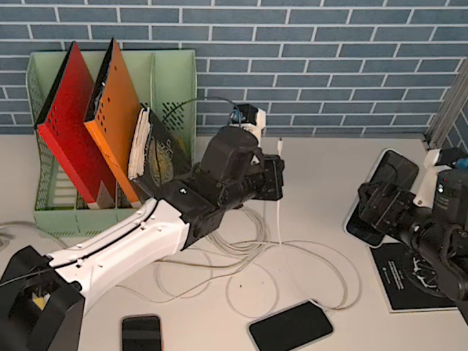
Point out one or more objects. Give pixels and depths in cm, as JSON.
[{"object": "phone with orange case", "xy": [141, 335], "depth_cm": 90.3}]
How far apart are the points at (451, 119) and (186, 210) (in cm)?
88.2
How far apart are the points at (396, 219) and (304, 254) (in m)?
0.339
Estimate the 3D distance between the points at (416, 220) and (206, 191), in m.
0.278
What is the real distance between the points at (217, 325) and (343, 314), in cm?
23.9
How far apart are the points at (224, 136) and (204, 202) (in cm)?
9.1
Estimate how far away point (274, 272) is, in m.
1.008
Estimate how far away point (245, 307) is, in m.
0.960
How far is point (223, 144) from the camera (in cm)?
65.1
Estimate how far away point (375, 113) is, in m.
1.225
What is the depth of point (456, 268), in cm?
56.0
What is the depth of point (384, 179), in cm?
71.5
